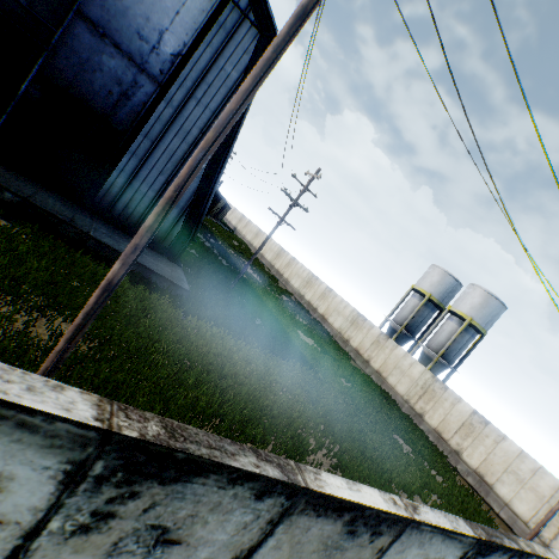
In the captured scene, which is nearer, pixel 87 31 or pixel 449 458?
pixel 87 31

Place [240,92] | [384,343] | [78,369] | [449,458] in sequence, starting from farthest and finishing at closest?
[384,343] → [449,458] → [78,369] → [240,92]

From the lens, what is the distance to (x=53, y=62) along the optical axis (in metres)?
15.5

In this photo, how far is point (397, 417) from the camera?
2312cm

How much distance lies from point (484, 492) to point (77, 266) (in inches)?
940

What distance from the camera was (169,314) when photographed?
14383 millimetres

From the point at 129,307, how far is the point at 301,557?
10741mm

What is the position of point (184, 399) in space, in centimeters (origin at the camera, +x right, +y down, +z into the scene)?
(-236, 305, 961)

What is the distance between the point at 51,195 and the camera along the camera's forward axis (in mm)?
15912

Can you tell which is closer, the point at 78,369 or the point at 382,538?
the point at 382,538

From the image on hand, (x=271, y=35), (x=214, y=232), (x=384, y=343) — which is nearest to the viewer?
(x=271, y=35)

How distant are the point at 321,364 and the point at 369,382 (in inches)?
267

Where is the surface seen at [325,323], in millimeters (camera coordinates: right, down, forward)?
(4942, 4725, 39805)

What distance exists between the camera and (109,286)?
19.0ft

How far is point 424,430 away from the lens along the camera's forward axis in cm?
2552

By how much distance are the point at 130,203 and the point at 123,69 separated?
5.24 m

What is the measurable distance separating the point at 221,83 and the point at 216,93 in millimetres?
486

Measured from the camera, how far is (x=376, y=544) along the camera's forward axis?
2786mm

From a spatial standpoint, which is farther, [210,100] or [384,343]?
[384,343]

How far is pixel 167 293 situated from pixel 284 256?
129ft

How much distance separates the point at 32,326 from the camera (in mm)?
8704

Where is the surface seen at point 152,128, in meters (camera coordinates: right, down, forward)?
(-5.37, -6.38, 17.26)

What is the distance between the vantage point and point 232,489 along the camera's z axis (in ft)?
6.70
